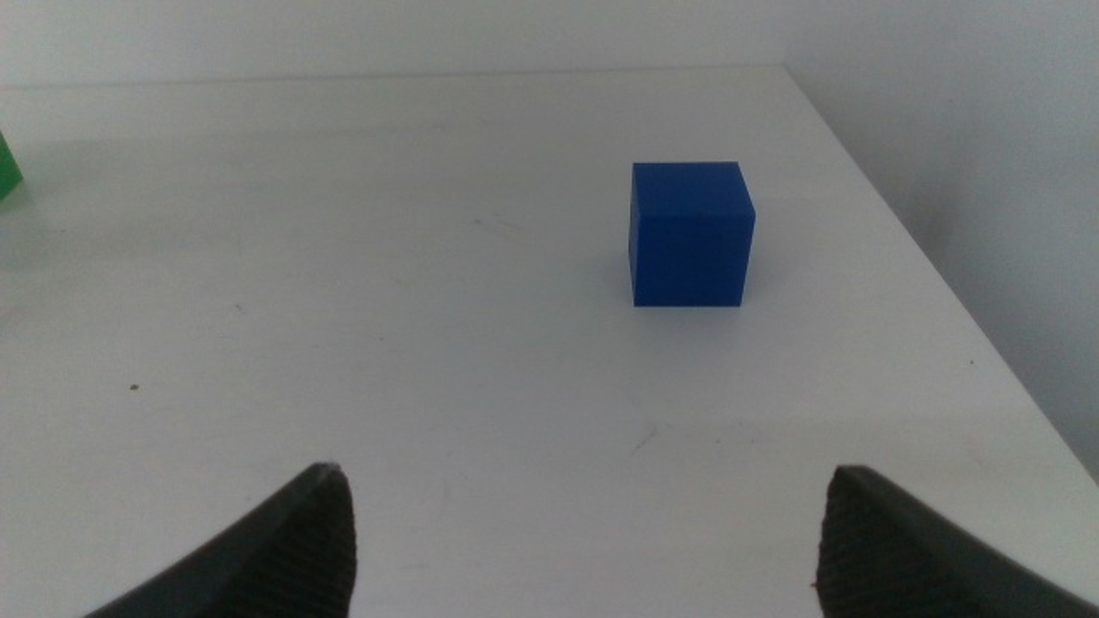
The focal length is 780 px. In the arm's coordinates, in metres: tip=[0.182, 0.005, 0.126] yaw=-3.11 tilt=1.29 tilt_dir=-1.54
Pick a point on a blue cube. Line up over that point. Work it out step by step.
Blue cube: at (692, 213)
Spot straight below the gripper: below the image
Gap right in the image ≈ 0.055 m
Gap up in the image ≈ 0.223 m
Image right, in the arm's axes = (cos(yaw), sin(yaw)) = (cos(-3.11), sin(-3.11)) = (-1.000, -0.032)
Image up, in the arm's axes = (-sin(yaw), cos(yaw)) = (0.032, -1.000)
Move = gap right · image right + gap up · image up = 0.055 · (-1.000, -0.032) + 0.223 · (0.032, -1.000) = (-0.048, -0.225) m
New position = tip + move = (0.182, 0.005) + (-0.048, -0.225) = (0.134, -0.220) m
Length of the move = √((-0.048)² + (-0.225)²) = 0.230 m
Lined up before the move (within 0.02 m)? 0.230 ≥ 0.02, so no
